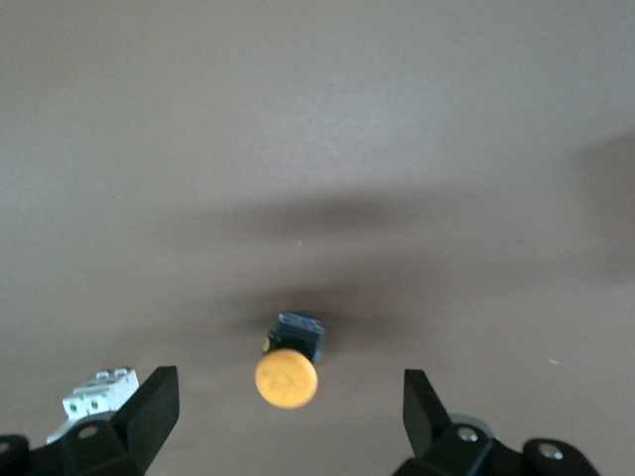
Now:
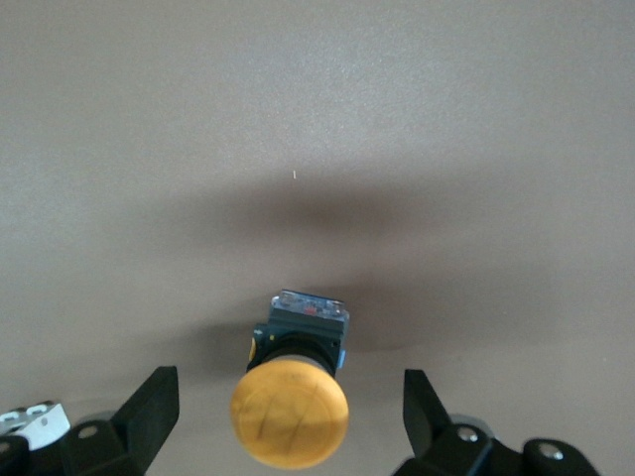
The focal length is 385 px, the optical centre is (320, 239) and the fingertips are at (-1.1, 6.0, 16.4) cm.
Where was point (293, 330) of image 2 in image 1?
[290, 336]
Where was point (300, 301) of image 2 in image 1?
[295, 319]
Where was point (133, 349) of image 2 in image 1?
[186, 328]
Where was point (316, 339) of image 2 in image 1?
[303, 342]
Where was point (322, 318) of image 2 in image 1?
[308, 331]
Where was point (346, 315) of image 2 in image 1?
[322, 330]
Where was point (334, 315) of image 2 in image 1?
[315, 329]
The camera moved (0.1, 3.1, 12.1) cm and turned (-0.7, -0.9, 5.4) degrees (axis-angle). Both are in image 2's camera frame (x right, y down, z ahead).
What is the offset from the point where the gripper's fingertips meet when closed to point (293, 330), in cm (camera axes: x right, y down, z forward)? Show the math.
In image 1: (290, 336)
Lens distortion: small, but there's too little parallax to triangulate reliably
Depth by eye ≈ 15.8 cm
Right of the camera = (x - centre x) · depth / focal length = (293 - 320) · 15.8 / 385 = -1.1 cm
Down from the camera = (y - centre y) · depth / focal length = (330 - 239) · 15.8 / 385 = 3.7 cm
From the fingertips = (right, down, depth) - fingertips = (-1.1, 3.7, 15.8) - (-1.1, 6.0, 16.4) = (0.0, -2.3, -0.6) cm
If I closed now, would that point be between the fingertips? no
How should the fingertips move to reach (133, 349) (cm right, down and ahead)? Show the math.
In image 1: (186, 328)
Lens distortion: small
Corrected for the turn = (186, 328) rotated by (0.7, 0.9, -5.4) degrees = (202, 334)
Parallax in x = 202 - 133 = 69 px
Pixels from centre = 202 - 320 = -118 px
Depth = (focal length · move right - pixels from centre · move ahead) / parallax = (385 · 0.1 - (-118) · 12.1) / 69 = (38.5 - (-1427.8)) / 69 = 1466.3 / 69 = 21.3 cm
Right of the camera = (x - centre x) · depth / focal length = (133 - 320) · 21.3 / 385 = -10.3 cm
Down from the camera = (y - centre y) · depth / focal length = (349 - 239) · 21.3 / 385 = 6.1 cm
From the fingertips = (right, down, depth) - fingertips = (-10.3, 6.1, 21.3) - (-1.1, 6.0, 16.4) = (-9.2, 0.1, 4.9) cm
If I closed now, would that point be between the fingertips? no
